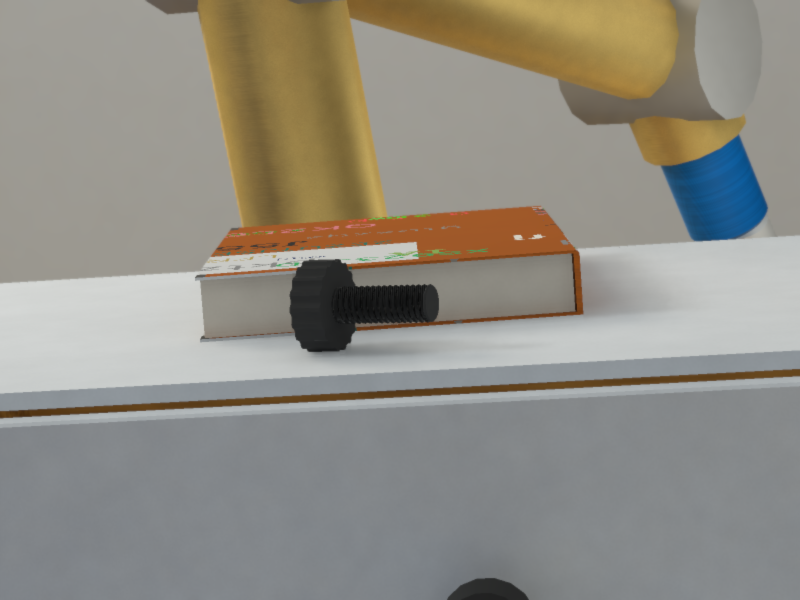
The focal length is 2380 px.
Operator: does the spot at (793, 115) sit further than 3 m away from the lens
Return JSON.
Robot: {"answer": true}
Operator: Range to the bolt at (346, 304) (m)? Round it. Return JSON.
Robot: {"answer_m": 0.7}
Operator: Am I right that the book at (397, 250) is closer to the camera than the spot at (789, 97), or not? Return JSON.
Robot: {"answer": true}
Operator: Need the farther of the spot at (692, 26) and the spot at (296, 185) from the camera. Return JSON.
Robot: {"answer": "spot at (692, 26)"}
Operator: How far back from the lens is the spot at (200, 99) (m)? Round it. Return JSON.
Robot: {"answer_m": 4.7}
Operator: Verify: the spot at (497, 191) has smaller depth from the camera than the spot at (277, 275). Return JSON.
Robot: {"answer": false}
Operator: The spot at (692, 26) is how far from the book at (397, 250) (m)? Round it. Return JSON.
Robot: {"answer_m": 0.8}
